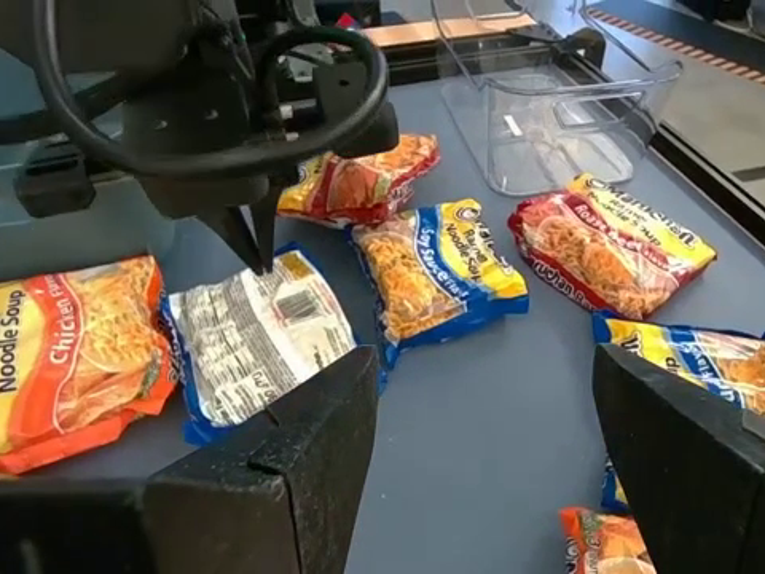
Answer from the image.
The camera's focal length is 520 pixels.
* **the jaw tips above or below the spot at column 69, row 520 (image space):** above
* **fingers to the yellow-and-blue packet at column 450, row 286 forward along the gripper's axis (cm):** 23
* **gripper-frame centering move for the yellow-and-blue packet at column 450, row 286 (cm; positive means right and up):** -1, -7
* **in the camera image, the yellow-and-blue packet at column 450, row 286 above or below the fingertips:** above
